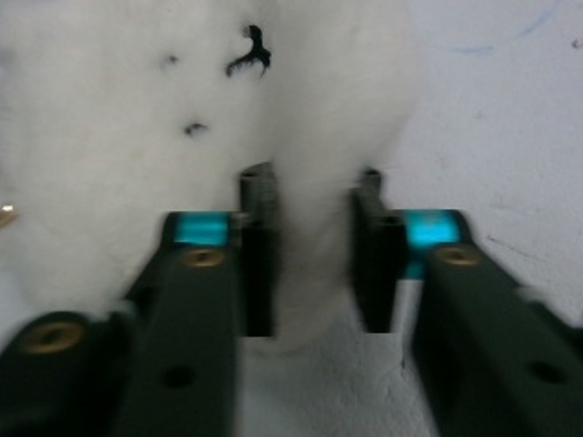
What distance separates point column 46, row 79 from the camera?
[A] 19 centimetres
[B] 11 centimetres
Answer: B
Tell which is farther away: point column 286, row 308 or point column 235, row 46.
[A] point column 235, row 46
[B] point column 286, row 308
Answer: A
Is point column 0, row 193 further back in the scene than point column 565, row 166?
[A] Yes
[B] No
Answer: A
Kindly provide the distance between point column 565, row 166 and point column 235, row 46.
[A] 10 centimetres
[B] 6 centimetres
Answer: A
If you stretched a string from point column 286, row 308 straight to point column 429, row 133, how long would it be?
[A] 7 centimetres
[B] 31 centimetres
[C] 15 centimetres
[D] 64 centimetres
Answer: A
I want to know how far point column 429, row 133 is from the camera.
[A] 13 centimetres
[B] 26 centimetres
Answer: A
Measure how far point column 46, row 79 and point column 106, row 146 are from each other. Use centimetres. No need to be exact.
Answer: 3 centimetres.
